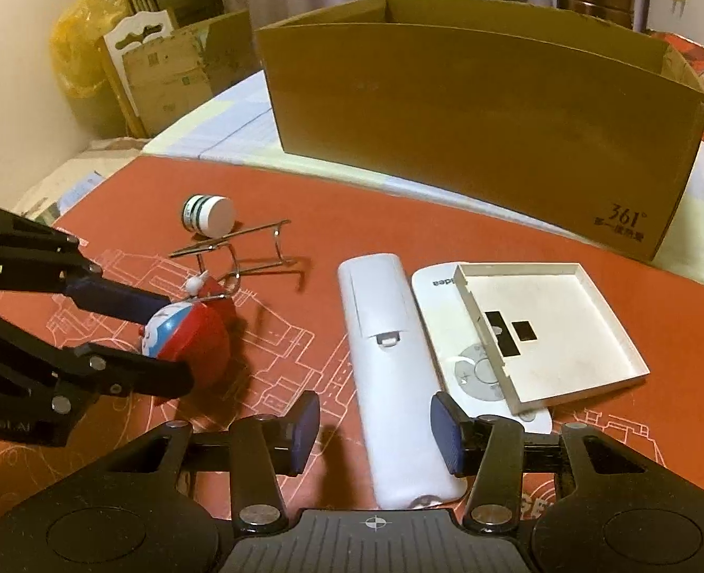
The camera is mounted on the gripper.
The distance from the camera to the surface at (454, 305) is 201 millimetres.
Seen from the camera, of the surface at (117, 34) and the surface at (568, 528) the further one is the surface at (117, 34).
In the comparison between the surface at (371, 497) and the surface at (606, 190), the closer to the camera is the surface at (371, 497).
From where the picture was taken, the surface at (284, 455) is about 88 millimetres away.
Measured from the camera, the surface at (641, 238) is 212 millimetres away.
